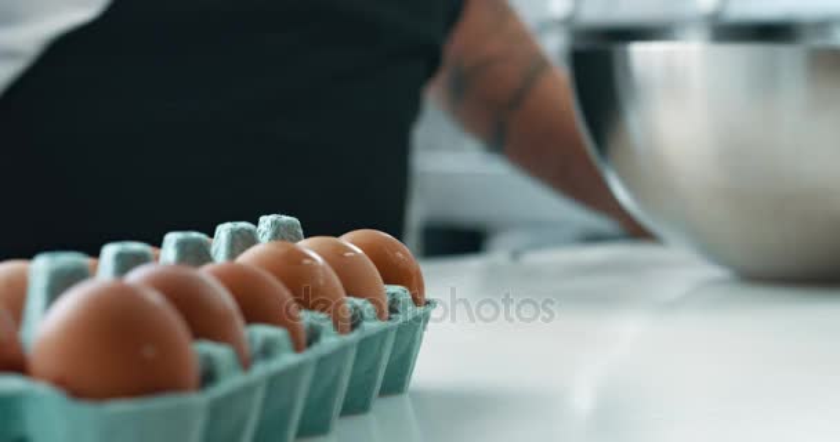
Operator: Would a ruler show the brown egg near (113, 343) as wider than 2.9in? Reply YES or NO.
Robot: NO
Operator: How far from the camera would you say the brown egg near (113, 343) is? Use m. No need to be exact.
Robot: Approximately 0.48m
